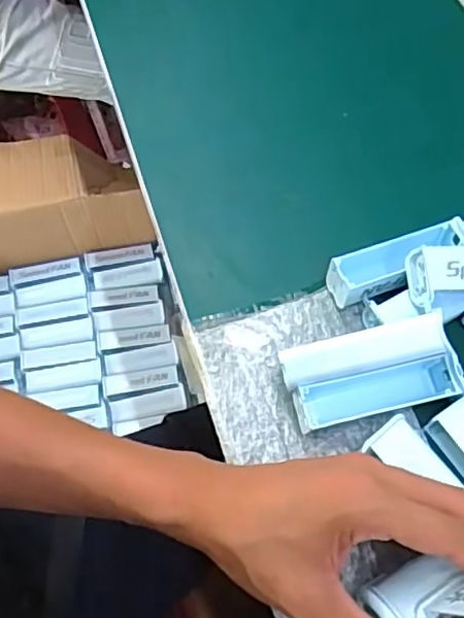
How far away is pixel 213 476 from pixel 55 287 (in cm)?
64.9

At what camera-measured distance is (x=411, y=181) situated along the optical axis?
0.84 m

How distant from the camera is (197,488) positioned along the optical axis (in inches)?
13.15

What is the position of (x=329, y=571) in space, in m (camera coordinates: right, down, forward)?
(0.047, 0.123, 0.300)

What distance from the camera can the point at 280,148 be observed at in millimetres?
854

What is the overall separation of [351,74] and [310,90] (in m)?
0.06

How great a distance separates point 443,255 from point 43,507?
0.28m

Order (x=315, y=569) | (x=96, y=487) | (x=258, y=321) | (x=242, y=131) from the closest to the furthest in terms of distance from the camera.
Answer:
(x=315, y=569) → (x=96, y=487) → (x=258, y=321) → (x=242, y=131)

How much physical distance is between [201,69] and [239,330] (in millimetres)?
472

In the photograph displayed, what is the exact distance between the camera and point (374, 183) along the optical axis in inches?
33.97

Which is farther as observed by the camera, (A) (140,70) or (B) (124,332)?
(B) (124,332)

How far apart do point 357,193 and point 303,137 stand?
11.5cm

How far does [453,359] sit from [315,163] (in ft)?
1.79

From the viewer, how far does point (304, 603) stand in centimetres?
29.8

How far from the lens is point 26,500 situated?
0.37 meters

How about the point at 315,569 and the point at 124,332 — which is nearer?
the point at 315,569

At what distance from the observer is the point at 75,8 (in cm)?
84.5

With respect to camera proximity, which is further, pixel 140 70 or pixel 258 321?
pixel 140 70

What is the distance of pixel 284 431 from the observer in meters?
0.39

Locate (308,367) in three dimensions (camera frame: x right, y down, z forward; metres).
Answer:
(0.046, 0.034, 0.370)

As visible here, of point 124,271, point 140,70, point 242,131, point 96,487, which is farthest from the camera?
point 124,271

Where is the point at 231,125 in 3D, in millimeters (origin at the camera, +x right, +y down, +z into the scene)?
(-1, -252, 826)

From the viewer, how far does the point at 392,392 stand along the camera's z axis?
1.300 ft
